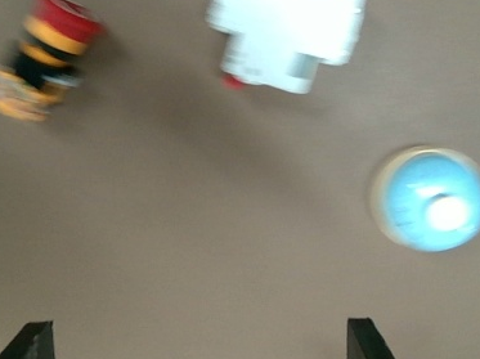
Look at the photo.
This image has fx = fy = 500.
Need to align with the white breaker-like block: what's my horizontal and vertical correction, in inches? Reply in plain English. Needs 2 inches to the right and 4 inches up to point at the white breaker-like block.
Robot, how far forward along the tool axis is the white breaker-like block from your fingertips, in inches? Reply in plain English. Close to 5 inches.
